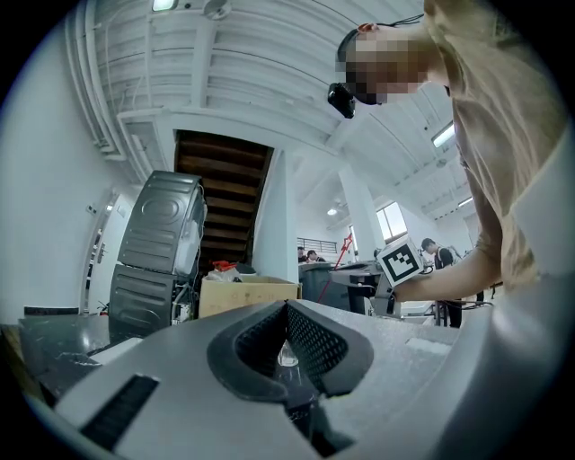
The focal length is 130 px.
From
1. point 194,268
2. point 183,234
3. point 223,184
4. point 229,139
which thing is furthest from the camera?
point 223,184

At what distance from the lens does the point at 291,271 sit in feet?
3.372

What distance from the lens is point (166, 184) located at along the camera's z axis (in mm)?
890

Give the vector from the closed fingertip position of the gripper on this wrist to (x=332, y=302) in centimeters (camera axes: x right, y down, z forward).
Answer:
(42.2, 63.2, 108.1)

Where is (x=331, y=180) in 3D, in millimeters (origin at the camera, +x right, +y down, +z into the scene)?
(1460, -1722, 4261)

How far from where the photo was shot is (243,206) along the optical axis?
2.058 m

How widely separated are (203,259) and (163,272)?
74.43 inches

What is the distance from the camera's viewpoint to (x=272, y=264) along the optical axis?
139.4 cm

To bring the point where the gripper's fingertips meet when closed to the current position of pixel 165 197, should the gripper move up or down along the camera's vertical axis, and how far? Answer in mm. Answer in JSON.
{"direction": "up", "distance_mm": 331}

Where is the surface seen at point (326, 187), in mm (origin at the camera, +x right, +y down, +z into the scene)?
(1371, -1588, 4635)

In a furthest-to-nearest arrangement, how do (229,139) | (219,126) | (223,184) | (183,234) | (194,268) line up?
(223,184) → (229,139) → (219,126) → (194,268) → (183,234)

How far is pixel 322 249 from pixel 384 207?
12.610ft

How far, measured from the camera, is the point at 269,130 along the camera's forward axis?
4.231 feet

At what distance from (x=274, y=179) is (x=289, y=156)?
37.0 cm

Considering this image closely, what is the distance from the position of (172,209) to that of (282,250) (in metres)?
0.957

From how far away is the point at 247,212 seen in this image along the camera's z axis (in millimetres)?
2086

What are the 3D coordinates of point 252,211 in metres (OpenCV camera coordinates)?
(-0.561, -0.317, 2.101)

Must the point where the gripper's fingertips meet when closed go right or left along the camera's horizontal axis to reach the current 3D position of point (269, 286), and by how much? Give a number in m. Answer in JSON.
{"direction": "left", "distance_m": 0.109}

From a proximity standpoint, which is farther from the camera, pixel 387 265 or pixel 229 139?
pixel 229 139

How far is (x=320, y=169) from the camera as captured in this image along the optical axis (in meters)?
3.863

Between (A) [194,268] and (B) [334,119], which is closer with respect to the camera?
(A) [194,268]

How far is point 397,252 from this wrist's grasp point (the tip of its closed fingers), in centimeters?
20.5

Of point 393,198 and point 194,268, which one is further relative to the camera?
point 393,198

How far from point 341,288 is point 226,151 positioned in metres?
2.140

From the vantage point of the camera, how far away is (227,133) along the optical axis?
4.189ft

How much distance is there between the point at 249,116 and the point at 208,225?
177.8cm

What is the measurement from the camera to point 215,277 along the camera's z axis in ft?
2.625
